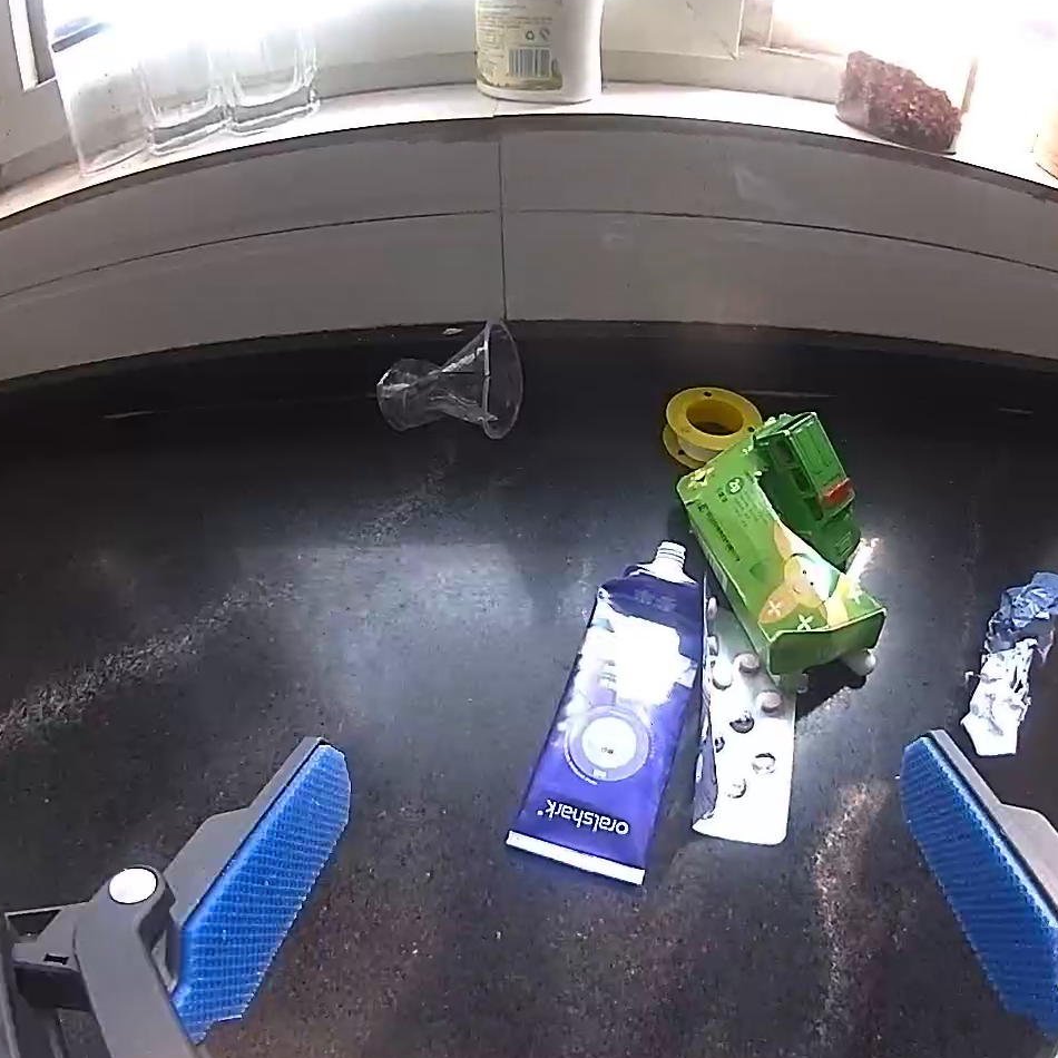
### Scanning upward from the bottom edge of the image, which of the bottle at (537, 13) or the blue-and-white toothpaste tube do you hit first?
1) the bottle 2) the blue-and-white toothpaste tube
2)

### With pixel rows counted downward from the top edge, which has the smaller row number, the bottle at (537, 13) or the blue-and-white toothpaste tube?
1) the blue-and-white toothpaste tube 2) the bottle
2)

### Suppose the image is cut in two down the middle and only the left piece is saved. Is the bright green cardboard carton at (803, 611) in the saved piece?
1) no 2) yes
1)

